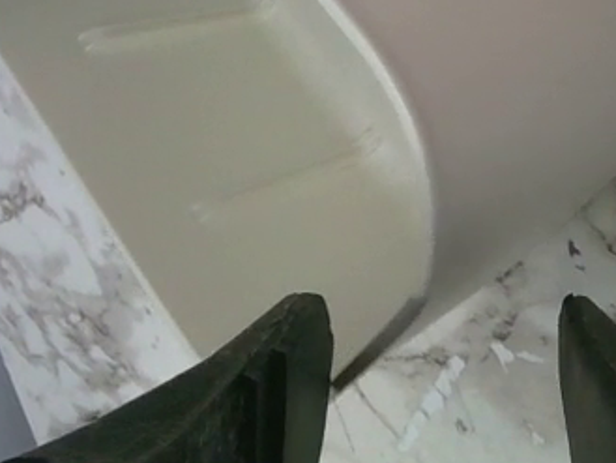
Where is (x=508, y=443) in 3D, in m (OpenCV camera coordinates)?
(0.061, 0.065, 0.242)

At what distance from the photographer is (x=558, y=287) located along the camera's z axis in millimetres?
204

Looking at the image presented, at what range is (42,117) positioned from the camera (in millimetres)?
215

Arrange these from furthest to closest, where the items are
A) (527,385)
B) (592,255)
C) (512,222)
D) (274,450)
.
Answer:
(527,385) > (592,255) > (512,222) > (274,450)

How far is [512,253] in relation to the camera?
155 mm

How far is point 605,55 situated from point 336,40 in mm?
99

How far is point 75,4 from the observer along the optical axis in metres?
0.231

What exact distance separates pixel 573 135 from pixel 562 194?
0.51 inches

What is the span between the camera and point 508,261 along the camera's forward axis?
0.158 metres

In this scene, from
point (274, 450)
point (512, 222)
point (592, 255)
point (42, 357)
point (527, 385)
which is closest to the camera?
point (274, 450)

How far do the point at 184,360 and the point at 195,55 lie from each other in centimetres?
19.7

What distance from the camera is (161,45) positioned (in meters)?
0.232

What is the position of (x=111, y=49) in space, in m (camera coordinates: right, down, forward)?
(-0.050, -0.048, 0.228)

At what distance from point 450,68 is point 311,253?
0.092 m

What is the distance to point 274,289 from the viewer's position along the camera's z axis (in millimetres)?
205

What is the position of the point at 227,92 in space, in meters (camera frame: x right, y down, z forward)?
(-0.021, -0.038, 0.230)

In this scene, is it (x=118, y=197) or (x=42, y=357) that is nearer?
(x=118, y=197)

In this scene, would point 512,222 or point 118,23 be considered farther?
point 118,23

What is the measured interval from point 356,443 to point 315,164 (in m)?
0.129

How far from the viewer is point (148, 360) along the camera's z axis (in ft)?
1.410

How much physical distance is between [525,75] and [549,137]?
0.012 m

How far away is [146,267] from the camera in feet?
0.665
